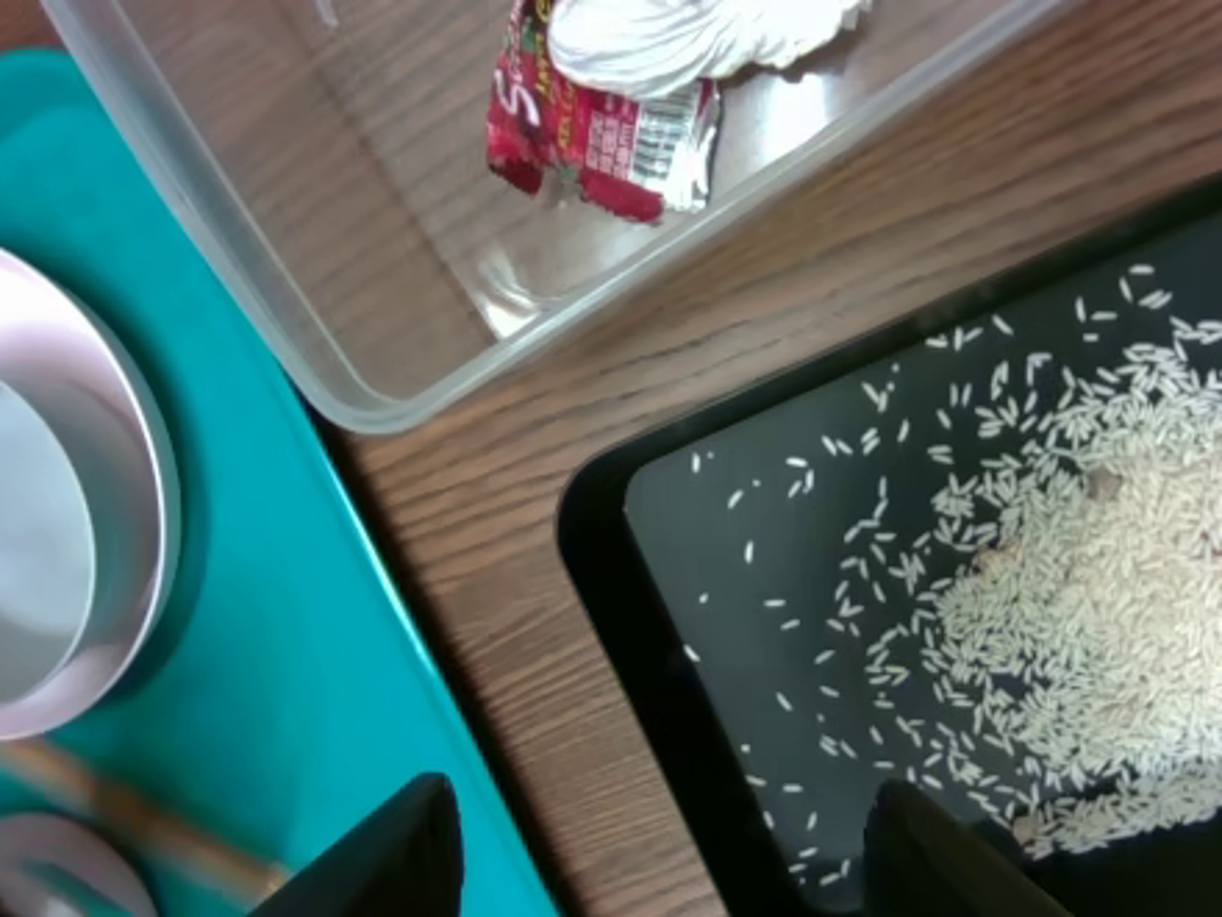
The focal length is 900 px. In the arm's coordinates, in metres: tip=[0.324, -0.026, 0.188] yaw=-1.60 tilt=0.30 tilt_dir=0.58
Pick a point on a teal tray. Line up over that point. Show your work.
Teal tray: pixel (281, 709)
Spot straight below the gripper: (769, 497)
Error right in the picture ≈ -0.178 m
Error up in the picture ≈ -0.087 m
Picture right, in the arm's axes = (cos(yaw), sin(yaw)) = (cos(-1.60), sin(-1.60)) = (-0.029, -1.000)
Picture up, in the arm's axes = (-sin(yaw), cos(yaw)) = (1.000, -0.029)
Move = error right × picture right + error up × picture up = -0.178 × (-0.029, -1.000) + (-0.087) × (1.000, -0.029) = (-0.082, 0.181) m
Goal = tip + move = (0.324, -0.026) + (-0.082, 0.181) = (0.242, 0.155) m
Length of the move = √((-0.082)² + 0.181²) = 0.199 m
Lined up to begin with (within 0.02 m)? 0.199 ≥ 0.02, so no
